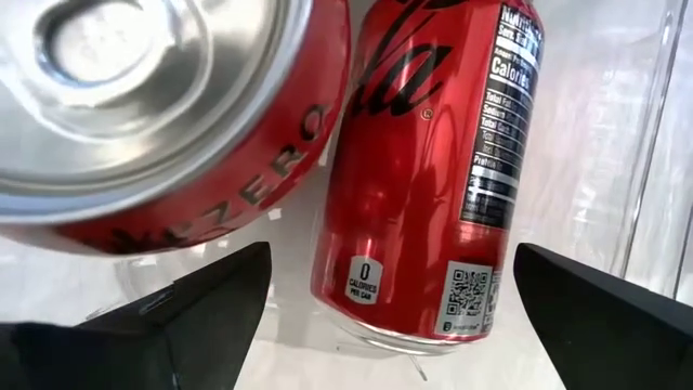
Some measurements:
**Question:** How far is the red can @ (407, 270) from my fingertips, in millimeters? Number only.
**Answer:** 21

